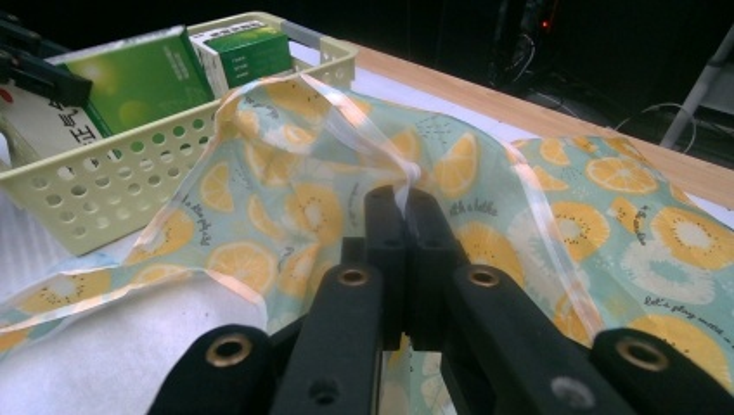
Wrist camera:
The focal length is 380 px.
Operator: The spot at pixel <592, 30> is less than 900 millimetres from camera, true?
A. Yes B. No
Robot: B
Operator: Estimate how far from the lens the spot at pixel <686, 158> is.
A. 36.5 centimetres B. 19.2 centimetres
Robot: A
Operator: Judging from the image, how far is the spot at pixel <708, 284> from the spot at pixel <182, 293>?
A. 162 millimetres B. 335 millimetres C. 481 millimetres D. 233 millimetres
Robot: B
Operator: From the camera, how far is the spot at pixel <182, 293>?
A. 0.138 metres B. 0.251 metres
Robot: B
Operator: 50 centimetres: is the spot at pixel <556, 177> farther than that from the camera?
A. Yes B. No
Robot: B
